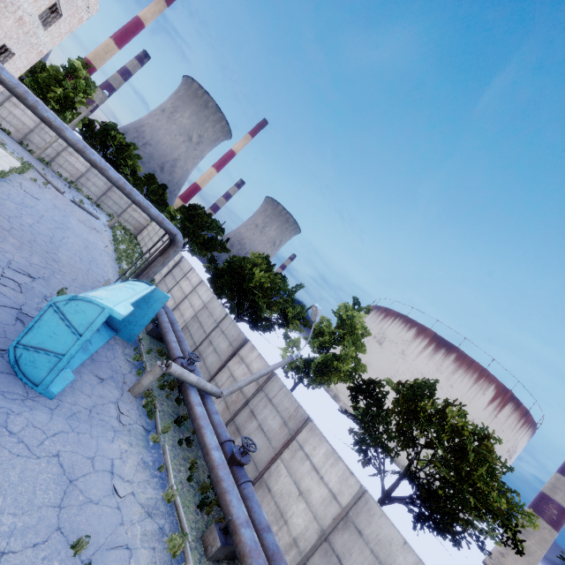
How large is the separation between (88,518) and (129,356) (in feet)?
23.8

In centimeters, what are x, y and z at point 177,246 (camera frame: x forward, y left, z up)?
(1628, 603, 206)

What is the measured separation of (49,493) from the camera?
18.7ft

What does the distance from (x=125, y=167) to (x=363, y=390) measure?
1727 inches

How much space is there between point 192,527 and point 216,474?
4.24 feet

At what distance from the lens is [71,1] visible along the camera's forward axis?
1579 cm

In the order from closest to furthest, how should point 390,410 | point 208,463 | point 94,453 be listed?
point 94,453
point 208,463
point 390,410

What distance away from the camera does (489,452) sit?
35.2 feet

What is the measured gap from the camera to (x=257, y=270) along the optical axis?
20688 mm

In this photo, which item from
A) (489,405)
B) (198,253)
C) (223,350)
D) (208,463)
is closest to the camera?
(208,463)

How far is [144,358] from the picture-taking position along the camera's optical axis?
42.4ft

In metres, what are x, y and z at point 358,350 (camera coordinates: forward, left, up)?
(19.36, -5.23, -4.69)

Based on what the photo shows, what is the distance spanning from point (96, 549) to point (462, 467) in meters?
12.6

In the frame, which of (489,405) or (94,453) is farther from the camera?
(489,405)

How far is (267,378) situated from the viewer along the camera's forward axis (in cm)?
1334

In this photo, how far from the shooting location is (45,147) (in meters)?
30.3

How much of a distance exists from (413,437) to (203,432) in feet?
30.1

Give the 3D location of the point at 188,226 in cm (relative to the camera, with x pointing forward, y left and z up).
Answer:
(3388, 1127, 672)

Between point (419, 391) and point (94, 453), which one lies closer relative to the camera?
point (94, 453)

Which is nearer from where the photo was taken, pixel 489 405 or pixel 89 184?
pixel 89 184

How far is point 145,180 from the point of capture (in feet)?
133

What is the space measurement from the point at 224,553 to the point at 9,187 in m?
22.7

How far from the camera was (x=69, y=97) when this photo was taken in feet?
107
